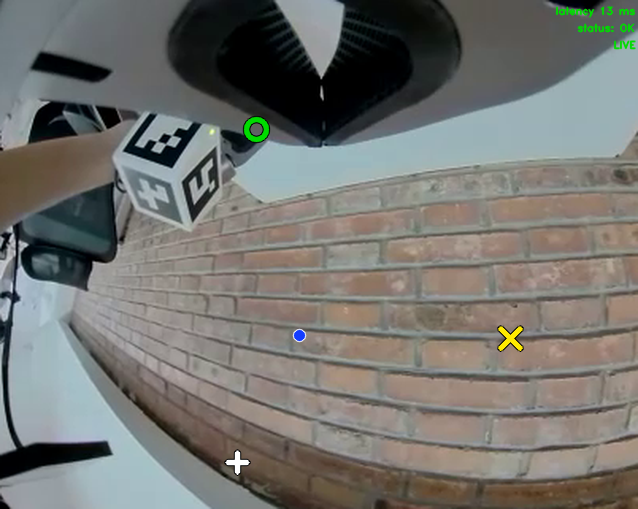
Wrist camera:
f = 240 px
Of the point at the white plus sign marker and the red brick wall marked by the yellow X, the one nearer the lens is the red brick wall marked by the yellow X.
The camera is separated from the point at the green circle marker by 3 inches.
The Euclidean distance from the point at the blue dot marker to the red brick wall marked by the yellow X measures 15 inches.
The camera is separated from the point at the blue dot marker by 19 inches.
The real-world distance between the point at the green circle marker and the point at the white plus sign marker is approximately 27 inches.
